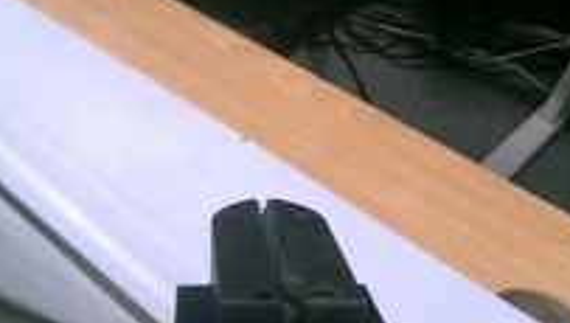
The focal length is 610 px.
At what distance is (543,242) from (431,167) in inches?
2.60

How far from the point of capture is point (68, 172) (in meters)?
0.26

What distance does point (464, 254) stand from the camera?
0.966 feet

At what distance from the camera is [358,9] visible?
74.97 inches

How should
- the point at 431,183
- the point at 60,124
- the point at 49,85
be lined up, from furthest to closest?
the point at 431,183, the point at 49,85, the point at 60,124

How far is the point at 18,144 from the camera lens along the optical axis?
267mm

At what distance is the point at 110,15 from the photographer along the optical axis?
39.9cm

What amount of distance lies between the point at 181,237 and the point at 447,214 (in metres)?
0.14

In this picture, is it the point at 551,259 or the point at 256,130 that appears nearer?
the point at 551,259

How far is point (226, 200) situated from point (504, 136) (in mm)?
1401

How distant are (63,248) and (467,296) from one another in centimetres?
16.1

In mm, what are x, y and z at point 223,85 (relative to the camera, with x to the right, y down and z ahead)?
(-37, -44, 362)

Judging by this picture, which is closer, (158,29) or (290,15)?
(158,29)

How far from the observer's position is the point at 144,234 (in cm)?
24.1

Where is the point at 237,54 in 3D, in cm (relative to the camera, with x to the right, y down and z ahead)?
(-3.1, -6.6, 39.0)

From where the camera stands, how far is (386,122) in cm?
36.3

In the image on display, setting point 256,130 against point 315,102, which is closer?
point 256,130

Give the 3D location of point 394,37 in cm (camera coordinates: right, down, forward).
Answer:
(30.3, -34.7, 182.3)

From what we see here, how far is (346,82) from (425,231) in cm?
133.0

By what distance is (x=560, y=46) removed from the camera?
5.887ft

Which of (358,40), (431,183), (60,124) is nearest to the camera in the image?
(60,124)

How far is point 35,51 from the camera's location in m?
0.32

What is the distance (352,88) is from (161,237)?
4.540 ft
